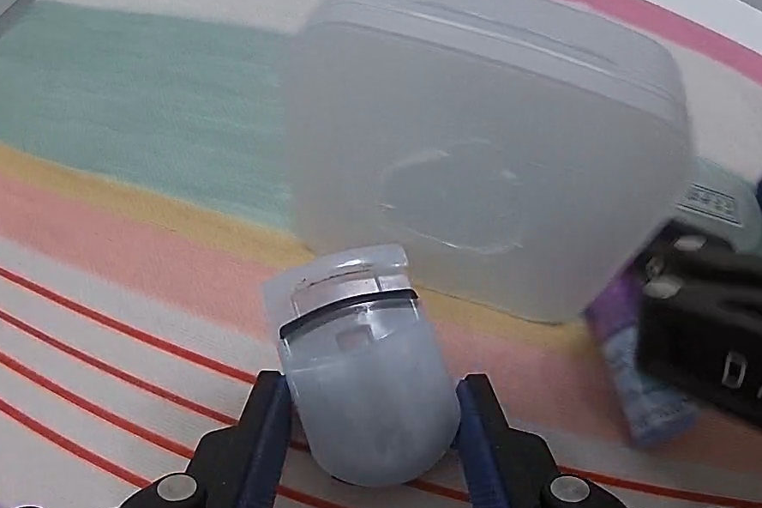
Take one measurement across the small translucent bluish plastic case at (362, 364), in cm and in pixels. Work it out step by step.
Physical size ~ 5.5 cm
Opposite edges: (322, 257), (406, 481)
Apparent size = sqrt((406 - 322)**2 + (481 - 257)**2) = 239 px
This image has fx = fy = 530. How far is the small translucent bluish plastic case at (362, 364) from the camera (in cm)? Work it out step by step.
Distance = focal length * physical size / apparent size = 530 * 5.5 / 239 = 12.2 cm
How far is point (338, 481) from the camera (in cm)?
12.0
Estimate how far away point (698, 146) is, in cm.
18.2
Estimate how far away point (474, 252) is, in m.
0.123
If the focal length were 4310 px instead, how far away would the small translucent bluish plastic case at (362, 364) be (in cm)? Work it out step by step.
Distance = focal length * physical size / apparent size = 4310 * 5.5 / 239 = 99.2 cm
